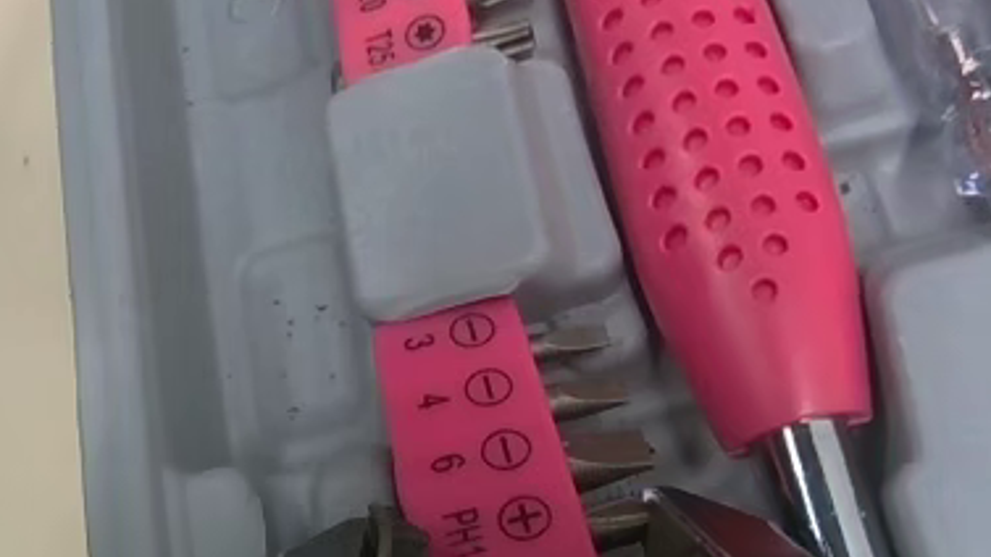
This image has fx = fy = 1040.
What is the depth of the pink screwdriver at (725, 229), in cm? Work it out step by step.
True size ≈ 2.1 cm
Endpoints: (631, 256), (836, 199)
Apparent size = √((836 − 631)² + (256 − 199)²) = 213 px
Distance = focal length × true size / apparent size = 1040 × 2.1 / 213 = 10.3 cm
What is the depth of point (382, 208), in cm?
11.4
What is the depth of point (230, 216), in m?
0.133
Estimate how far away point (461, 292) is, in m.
0.110
